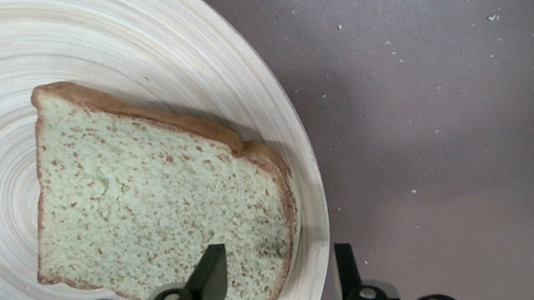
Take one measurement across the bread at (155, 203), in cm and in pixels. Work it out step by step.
Real span ≈ 13.4 cm
Endpoints: (39, 179), (295, 234)
Apparent span = sqrt((295 - 39)^2 + (234 - 179)^2) = 262 px
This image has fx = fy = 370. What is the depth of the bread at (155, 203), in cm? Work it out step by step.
Depth = focal length * real span / apparent span = 370 * 13.4 / 262 = 18.9 cm
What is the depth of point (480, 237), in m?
0.229
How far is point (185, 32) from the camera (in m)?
0.165
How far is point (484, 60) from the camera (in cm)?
20.4
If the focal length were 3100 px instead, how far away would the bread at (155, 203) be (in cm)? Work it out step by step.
Depth = focal length * real span / apparent span = 3100 * 13.4 / 262 = 158.5 cm
